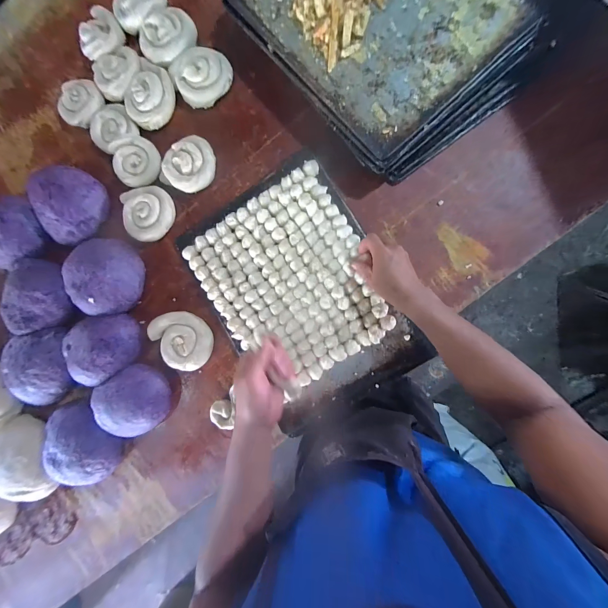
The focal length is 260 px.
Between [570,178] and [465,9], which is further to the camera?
[570,178]

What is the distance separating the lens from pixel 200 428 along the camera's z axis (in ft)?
1.824

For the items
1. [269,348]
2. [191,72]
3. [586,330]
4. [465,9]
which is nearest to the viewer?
[269,348]

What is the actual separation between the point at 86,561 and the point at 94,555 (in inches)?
1.05

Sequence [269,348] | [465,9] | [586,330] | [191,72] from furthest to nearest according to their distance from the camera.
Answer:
[586,330], [191,72], [465,9], [269,348]

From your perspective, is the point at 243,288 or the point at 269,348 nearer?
the point at 269,348

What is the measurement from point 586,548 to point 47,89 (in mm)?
1108

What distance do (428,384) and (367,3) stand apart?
1.238 m

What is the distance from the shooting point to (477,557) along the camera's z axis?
0.178 metres

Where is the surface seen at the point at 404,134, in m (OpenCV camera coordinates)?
(0.164, -0.277, 0.427)

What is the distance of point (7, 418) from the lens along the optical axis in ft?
1.944

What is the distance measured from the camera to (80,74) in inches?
24.56

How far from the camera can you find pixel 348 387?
0.488 meters

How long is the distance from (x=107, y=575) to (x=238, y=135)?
2.352m

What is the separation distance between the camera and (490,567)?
0.171 m

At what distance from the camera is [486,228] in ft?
1.527

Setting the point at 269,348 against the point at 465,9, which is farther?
the point at 465,9

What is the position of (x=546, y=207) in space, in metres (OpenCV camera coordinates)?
(0.412, -0.163, 0.444)

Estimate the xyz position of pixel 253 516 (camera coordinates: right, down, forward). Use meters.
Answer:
(-0.065, 0.272, 0.335)

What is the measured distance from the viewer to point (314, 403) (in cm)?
49.3

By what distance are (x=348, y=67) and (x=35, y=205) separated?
0.675m

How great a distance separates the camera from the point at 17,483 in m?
0.552

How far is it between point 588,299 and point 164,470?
1.505 meters
